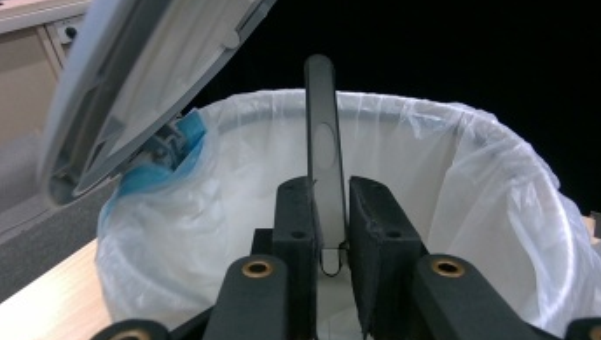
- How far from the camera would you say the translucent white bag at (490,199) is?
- Roughly 8 in from the viewpoint.
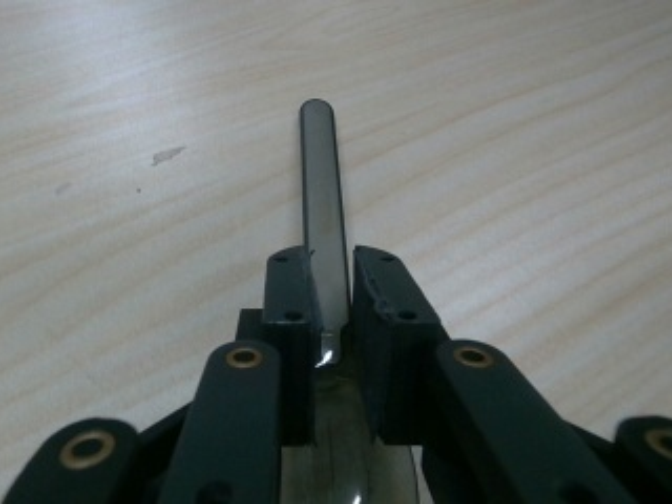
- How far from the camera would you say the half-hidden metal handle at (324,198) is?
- Roughly 5 in from the viewpoint.
